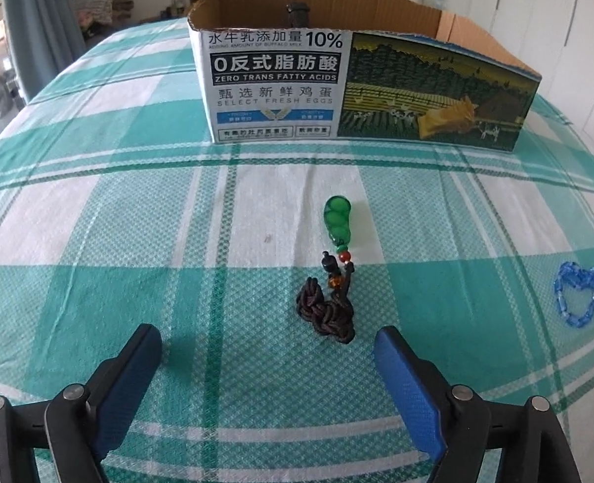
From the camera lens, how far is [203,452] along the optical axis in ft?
0.283

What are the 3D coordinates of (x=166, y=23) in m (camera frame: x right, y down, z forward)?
(-0.262, -0.469, 0.485)

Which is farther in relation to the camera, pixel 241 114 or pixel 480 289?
pixel 241 114

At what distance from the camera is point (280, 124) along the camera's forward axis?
19.2 centimetres

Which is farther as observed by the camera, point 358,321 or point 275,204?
point 275,204

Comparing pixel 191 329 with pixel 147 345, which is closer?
pixel 147 345

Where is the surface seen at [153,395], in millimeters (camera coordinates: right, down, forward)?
(-54, 60, 97)

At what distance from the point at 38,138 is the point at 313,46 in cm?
26.4

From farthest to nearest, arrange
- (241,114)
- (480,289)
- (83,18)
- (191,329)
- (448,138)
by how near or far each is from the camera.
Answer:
(83,18), (448,138), (241,114), (480,289), (191,329)

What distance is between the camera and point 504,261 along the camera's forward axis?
15.3cm

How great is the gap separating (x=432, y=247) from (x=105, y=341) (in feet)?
0.548

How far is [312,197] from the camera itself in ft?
0.554

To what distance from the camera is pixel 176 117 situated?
8.54 inches

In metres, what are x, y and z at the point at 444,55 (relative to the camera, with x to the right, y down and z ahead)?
(0.100, -0.121, 0.156)

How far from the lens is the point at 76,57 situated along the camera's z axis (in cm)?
116.8

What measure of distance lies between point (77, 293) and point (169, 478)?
9.5 cm

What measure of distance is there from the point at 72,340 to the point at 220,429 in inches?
3.04

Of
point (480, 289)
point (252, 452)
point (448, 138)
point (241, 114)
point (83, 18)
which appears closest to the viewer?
point (252, 452)

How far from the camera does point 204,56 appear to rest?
146 millimetres

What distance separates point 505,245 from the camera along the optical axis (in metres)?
0.161

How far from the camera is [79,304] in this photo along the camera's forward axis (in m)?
0.115

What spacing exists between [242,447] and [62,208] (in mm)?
172

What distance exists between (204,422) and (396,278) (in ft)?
0.343
